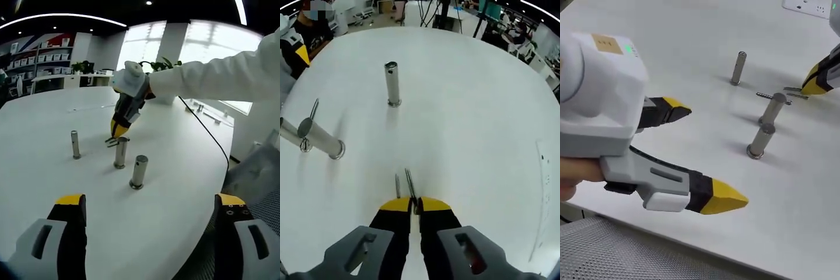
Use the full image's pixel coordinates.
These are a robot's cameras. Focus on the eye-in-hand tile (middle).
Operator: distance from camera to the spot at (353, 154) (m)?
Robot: approx. 0.129 meters
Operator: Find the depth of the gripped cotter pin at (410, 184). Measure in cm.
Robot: approx. 12.5 centimeters
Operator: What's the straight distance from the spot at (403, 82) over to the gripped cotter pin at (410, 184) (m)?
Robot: approx. 0.149 meters
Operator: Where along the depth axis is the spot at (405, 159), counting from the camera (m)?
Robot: approx. 0.135 meters
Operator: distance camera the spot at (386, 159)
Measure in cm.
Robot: approx. 13.2 centimeters
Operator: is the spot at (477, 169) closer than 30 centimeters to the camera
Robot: yes
